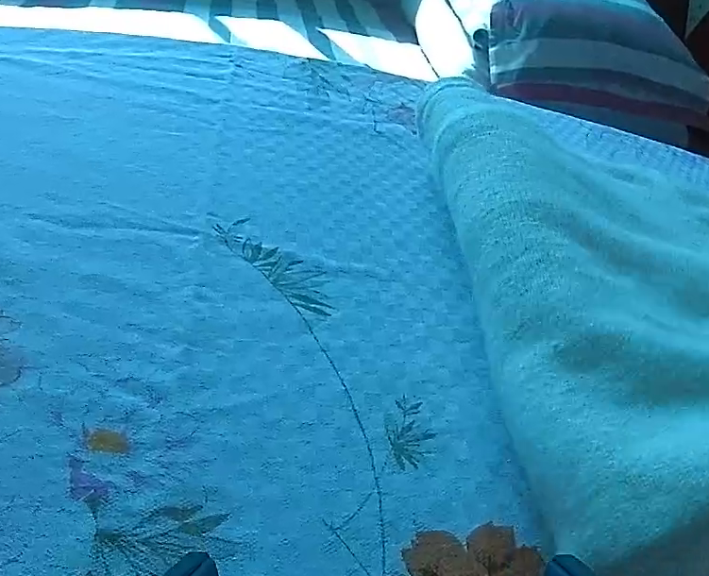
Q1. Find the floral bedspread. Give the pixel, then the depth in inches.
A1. (6, 237), 9 inches

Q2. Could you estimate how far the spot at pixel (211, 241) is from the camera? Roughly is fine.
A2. 10 inches.

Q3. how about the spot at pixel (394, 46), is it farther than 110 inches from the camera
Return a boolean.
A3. False

